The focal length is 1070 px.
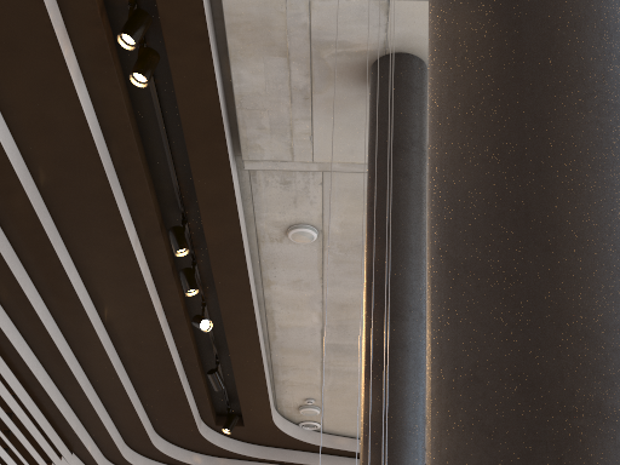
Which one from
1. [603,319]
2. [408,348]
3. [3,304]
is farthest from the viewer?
[3,304]

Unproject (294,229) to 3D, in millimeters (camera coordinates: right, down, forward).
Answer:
(-130, -19, 9319)

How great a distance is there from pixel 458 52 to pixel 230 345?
9.57 m

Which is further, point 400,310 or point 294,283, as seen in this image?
point 294,283

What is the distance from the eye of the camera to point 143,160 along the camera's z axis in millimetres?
8341

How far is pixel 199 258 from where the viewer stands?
32.1 ft

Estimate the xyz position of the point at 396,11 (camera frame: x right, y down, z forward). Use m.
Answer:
(0.52, -1.31, 6.88)

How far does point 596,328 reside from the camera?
134 cm

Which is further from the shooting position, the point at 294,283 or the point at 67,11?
the point at 294,283

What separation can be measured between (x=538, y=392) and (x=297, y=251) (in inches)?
331

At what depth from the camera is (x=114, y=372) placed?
10874 millimetres

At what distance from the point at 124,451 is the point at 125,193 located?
5059mm

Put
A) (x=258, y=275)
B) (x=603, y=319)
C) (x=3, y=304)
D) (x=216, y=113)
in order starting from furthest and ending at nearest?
(x=258, y=275) → (x=3, y=304) → (x=216, y=113) → (x=603, y=319)

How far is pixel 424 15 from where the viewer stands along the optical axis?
6.90 metres

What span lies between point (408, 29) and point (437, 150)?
5.51 metres

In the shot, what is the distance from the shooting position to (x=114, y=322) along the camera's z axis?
33.7 ft

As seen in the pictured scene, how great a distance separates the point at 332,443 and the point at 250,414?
4.92 feet

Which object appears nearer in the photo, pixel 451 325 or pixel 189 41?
pixel 451 325

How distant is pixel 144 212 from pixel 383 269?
3051 mm

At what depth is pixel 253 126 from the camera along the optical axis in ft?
26.0

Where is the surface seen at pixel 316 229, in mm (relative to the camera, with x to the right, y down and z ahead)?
(57, -19, 9383)

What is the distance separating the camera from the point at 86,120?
7.54 metres

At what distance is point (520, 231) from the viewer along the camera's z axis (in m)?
1.43
